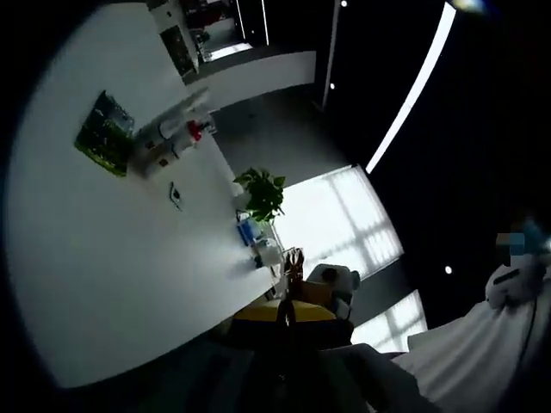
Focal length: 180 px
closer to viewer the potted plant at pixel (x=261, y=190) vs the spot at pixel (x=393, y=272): the potted plant at pixel (x=261, y=190)
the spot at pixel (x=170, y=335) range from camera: 18 centimetres
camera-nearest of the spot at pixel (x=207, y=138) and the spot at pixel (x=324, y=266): the spot at pixel (x=324, y=266)
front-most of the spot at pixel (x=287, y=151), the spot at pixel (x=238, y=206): the spot at pixel (x=238, y=206)
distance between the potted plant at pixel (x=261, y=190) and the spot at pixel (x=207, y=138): 50 centimetres
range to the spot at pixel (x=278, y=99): 306 centimetres
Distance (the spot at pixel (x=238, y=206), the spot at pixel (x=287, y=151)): 193 centimetres
